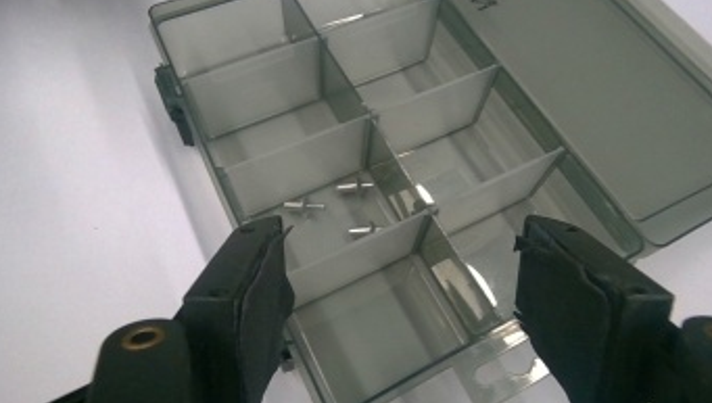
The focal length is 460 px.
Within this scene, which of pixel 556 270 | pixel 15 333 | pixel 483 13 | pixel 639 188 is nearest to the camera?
pixel 556 270

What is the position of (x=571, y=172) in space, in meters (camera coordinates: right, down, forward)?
(0.087, -0.012, 0.183)

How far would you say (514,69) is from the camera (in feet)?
0.837

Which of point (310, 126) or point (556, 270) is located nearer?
point (556, 270)

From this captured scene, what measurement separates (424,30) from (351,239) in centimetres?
11.4

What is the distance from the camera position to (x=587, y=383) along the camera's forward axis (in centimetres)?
7.3

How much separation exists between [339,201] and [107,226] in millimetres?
106

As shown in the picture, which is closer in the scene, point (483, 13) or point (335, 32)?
point (335, 32)

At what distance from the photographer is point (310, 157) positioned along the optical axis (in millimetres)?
191

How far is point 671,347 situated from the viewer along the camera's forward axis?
6.5 centimetres

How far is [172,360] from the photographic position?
60 millimetres

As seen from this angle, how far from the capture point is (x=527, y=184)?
0.198 meters

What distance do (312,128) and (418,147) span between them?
0.055 m

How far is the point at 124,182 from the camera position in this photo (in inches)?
8.57

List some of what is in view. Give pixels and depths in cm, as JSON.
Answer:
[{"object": "box", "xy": [381, 180], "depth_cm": 20.8}]

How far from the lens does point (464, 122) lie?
230 mm

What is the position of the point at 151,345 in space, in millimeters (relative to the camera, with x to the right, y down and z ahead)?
(-29, 20, 63)

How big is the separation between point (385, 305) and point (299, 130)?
0.325 ft
